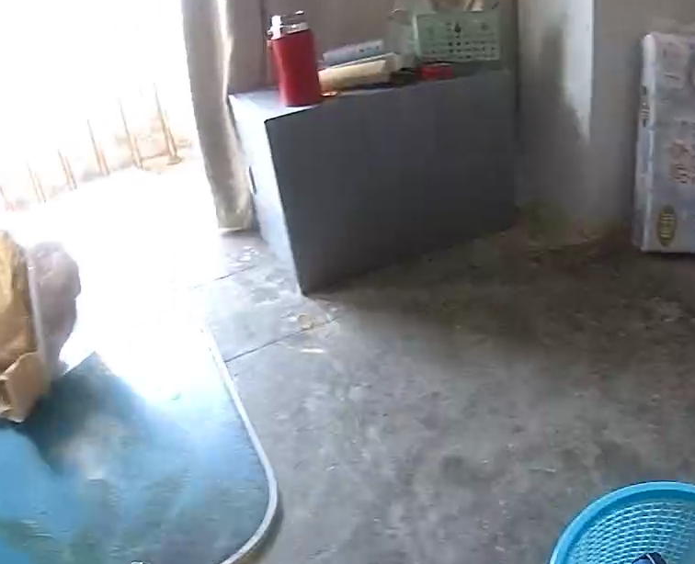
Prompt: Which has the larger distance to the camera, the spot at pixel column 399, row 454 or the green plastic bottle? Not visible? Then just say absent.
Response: absent

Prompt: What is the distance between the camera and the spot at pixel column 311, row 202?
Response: About 1162 millimeters from the camera.

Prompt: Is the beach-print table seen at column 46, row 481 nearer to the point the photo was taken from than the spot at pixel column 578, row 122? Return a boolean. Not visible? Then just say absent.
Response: True.

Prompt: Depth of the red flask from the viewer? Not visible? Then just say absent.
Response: Around 1049 millimeters.

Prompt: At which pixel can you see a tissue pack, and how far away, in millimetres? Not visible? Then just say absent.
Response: column 675, row 144, 1103 millimeters

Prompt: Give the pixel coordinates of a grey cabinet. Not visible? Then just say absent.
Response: column 396, row 172

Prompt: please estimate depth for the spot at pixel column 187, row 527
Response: Estimated at 224 millimeters.

